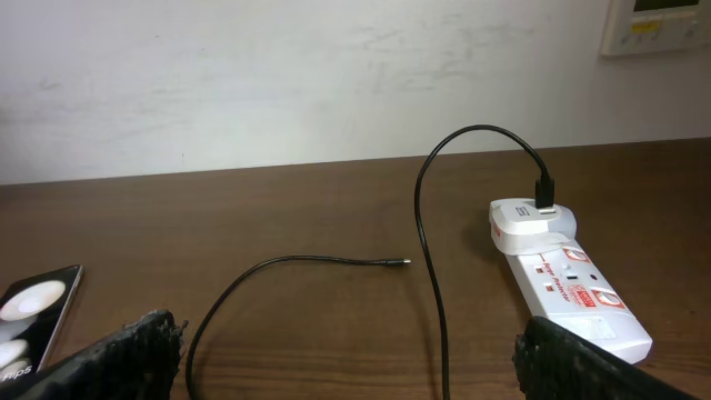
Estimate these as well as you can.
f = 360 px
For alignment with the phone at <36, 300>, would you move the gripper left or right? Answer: Left
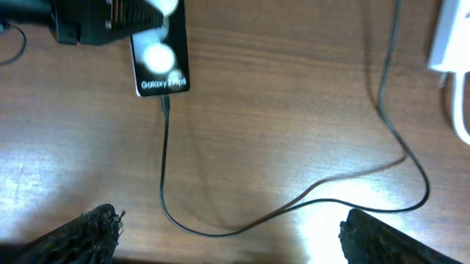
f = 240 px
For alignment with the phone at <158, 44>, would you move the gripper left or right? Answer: Left
